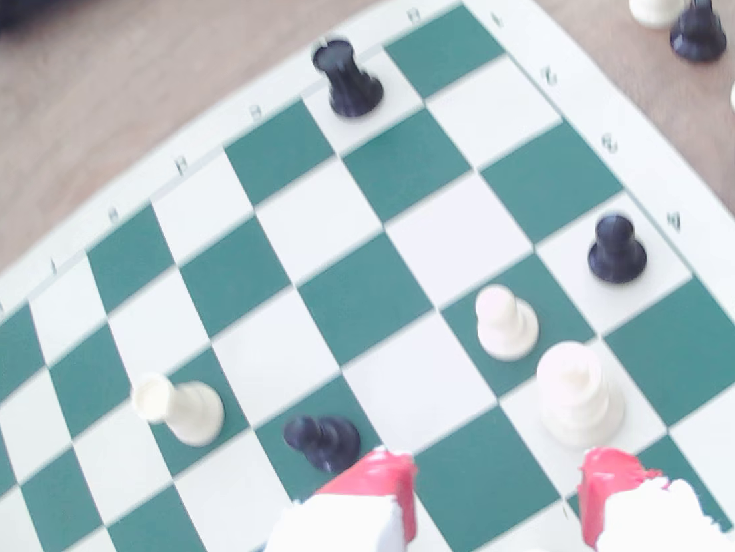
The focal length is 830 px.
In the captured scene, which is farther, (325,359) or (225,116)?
(225,116)

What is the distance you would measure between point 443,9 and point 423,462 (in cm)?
17.6

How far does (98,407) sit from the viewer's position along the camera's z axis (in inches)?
11.44

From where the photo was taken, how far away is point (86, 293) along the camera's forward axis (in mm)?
313

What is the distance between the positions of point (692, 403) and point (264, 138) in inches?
7.31

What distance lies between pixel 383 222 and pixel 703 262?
4.23 inches

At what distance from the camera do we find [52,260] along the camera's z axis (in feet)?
1.072

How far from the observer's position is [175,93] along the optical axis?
341mm

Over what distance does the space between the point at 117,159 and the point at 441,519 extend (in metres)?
0.208

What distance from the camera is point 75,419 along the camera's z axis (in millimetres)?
292

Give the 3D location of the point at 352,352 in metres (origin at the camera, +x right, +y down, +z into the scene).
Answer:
(-0.005, 0.025, 0.266)

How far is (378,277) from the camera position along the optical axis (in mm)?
273

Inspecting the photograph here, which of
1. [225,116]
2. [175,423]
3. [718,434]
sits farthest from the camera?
[225,116]

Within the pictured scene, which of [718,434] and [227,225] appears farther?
[227,225]

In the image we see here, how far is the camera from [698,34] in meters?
0.259

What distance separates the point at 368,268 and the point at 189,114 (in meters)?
0.117

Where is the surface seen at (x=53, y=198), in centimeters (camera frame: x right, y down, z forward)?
(-14.7, -3.6, 34.3)

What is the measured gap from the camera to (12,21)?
40.2 centimetres

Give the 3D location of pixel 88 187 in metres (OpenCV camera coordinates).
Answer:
(-0.126, -0.040, 0.337)

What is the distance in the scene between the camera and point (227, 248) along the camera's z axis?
297 mm

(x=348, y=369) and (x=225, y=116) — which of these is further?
(x=225, y=116)

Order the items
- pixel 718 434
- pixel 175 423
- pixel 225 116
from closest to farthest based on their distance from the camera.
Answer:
pixel 718 434 → pixel 175 423 → pixel 225 116

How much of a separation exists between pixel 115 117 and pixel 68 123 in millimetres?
31
